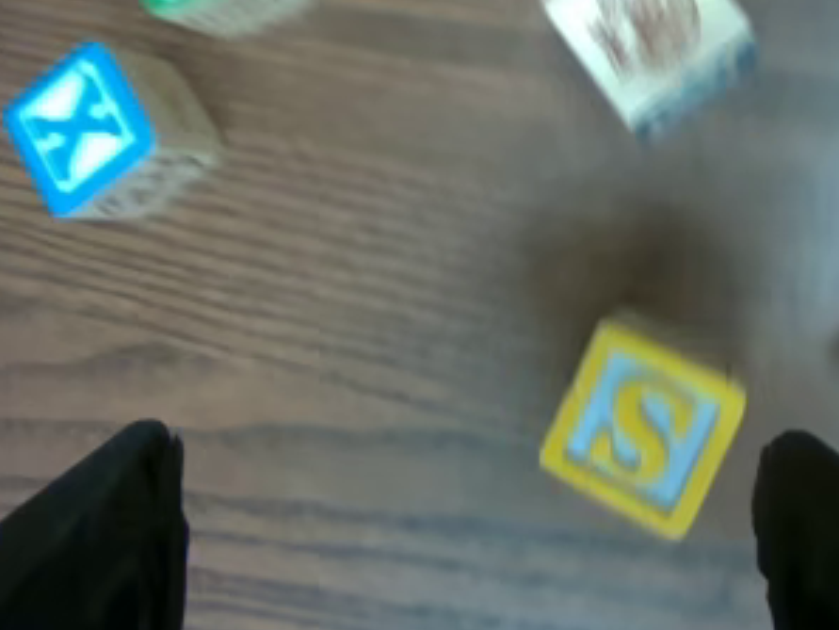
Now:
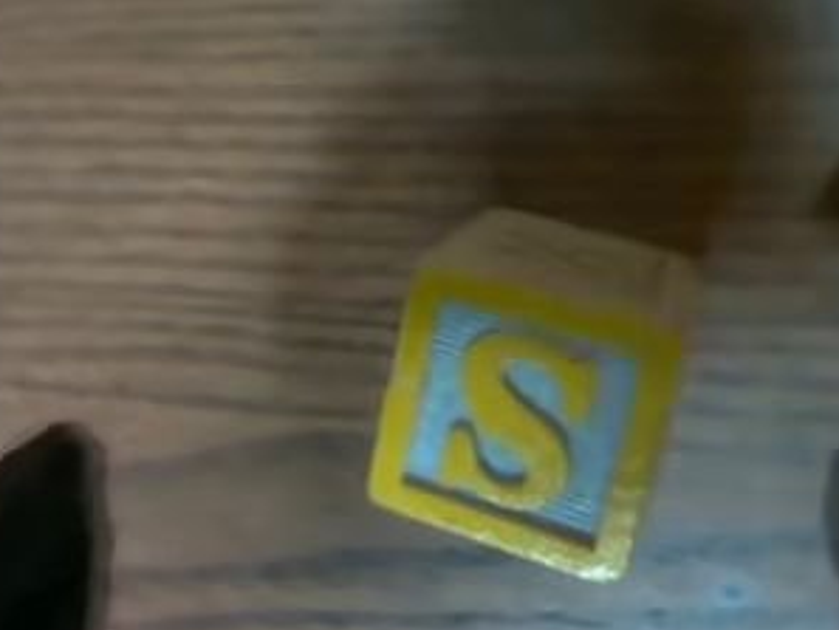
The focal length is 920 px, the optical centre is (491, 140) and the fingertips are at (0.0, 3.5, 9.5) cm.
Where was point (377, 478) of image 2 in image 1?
[546, 451]
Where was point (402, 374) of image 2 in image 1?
[578, 392]
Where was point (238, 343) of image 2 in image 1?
[428, 362]
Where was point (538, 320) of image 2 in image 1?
[666, 374]
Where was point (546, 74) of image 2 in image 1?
[678, 233]
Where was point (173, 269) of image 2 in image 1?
[395, 303]
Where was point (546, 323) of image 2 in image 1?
[670, 376]
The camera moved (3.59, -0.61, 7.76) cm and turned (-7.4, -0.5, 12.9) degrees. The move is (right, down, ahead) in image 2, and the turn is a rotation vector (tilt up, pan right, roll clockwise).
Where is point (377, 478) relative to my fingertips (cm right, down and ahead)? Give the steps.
In image 1: (546, 451)
Lens distortion: small
Corrected for the turn = (546, 451) rotated by (7.4, 0.5, -12.9) degrees = (605, 305)
Parallax in x = 605 - 377 = 228 px
Pixels from centre = 605 - 491 = 114 px
Depth = (focal length × move right - pixels from centre × move ahead) / parallax = (920 × 3.59 - 114 × 7.76) / 228 = (3302.8 - 884.64) / 228 = 2418.16 / 228 = 10.6 cm
Right of the camera = (x - centre x) × depth / focal length = (377 - 491) × 10.6 / 920 = -1.3 cm
Down from the camera = (y - centre y) × depth / focal length = (478 - 140) × 10.6 / 920 = 3.9 cm
From the fingertips = (right, down, depth) - fingertips = (-1.3, 3.9, 10.6) - (0.0, 3.5, 9.5) = (-1.3, 0.4, 1.1) cm
Between the fingers? maybe
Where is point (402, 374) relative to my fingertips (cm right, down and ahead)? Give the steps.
In image 1: (578, 392)
Lens distortion: small
Corrected for the turn = (578, 392) rotated by (7.4, 0.5, -12.9) degrees = (623, 243)
Parallax in x = 623 - 402 = 221 px
Pixels from centre = 623 - 491 = 132 px
Depth = (focal length × move right - pixels from centre × move ahead) / parallax = (920 × 3.59 - 132 × 7.76) / 221 = (3302.8 - 1024.32) / 221 = 2278.48 / 221 = 10.3 cm
Right of the camera = (x - centre x) × depth / focal length = (402 - 491) × 10.3 / 920 = -1.0 cm
Down from the camera = (y - centre y) × depth / focal length = (374 - 140) × 10.3 / 920 = 2.6 cm
From the fingertips = (right, down, depth) - fingertips = (-1.0, 2.6, 10.3) - (0.0, 3.5, 9.5) = (-1.0, -0.9, 0.8) cm
Between the fingers? maybe
